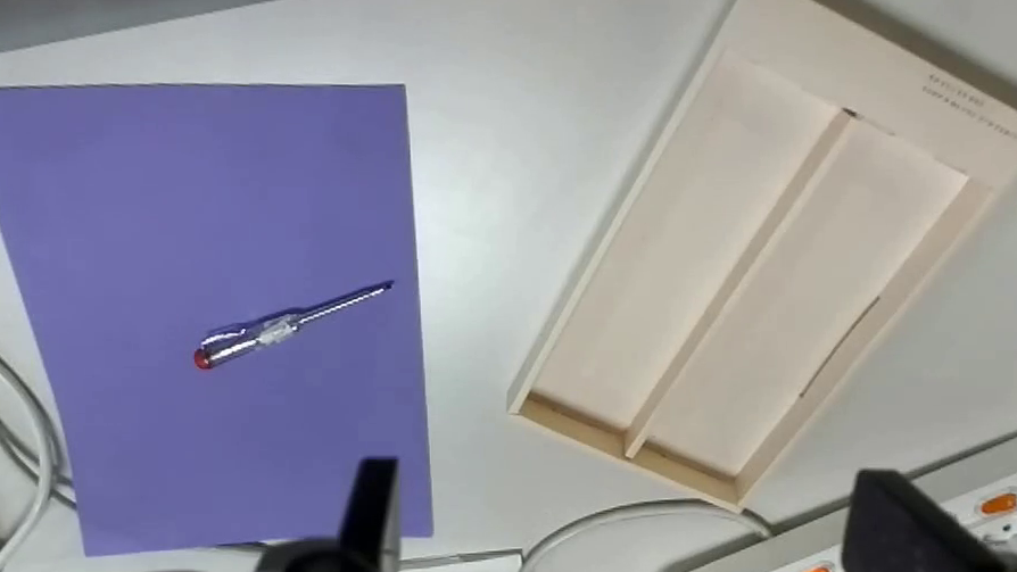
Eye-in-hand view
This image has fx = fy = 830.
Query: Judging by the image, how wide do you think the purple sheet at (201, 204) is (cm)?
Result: The purple sheet at (201, 204): about 25.7 centimetres.
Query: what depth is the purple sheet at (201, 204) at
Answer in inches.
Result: It's about 20.0 inches away.
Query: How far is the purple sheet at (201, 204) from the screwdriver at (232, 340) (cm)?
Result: About 9.2 centimetres, straight-line.
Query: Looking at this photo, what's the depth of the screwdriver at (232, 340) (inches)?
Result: Around 21.7 inches.
